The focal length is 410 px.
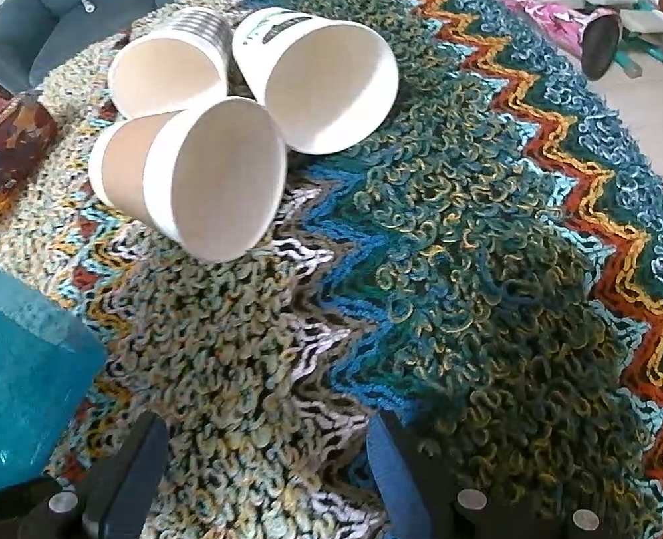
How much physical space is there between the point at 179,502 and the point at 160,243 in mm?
133

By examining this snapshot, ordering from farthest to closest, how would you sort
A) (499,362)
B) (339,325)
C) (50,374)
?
(339,325), (499,362), (50,374)

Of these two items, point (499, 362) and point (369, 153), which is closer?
point (499, 362)

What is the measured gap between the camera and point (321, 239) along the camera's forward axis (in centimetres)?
18.7

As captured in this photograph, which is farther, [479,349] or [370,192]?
[370,192]

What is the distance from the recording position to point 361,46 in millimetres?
174

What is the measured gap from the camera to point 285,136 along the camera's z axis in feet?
0.627

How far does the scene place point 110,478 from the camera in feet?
0.238

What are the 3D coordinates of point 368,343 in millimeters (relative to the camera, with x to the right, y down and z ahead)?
(15, 29, 164)

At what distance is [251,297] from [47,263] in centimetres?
15.8

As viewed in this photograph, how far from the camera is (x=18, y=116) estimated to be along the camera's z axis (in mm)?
242

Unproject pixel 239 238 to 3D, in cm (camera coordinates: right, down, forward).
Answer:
(-4.1, -1.4, 18.1)

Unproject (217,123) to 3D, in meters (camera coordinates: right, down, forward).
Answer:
(-0.043, -0.058, 0.150)

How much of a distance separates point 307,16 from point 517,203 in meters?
0.132

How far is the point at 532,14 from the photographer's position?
104.0cm

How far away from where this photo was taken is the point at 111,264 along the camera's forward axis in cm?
21.0

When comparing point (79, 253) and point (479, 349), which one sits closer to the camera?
point (479, 349)

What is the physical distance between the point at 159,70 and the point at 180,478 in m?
0.215

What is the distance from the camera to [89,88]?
0.317 m

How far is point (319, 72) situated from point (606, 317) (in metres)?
0.169

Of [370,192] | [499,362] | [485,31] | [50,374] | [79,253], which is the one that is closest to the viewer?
[50,374]

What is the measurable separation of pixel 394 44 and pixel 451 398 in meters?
0.220

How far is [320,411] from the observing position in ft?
0.509
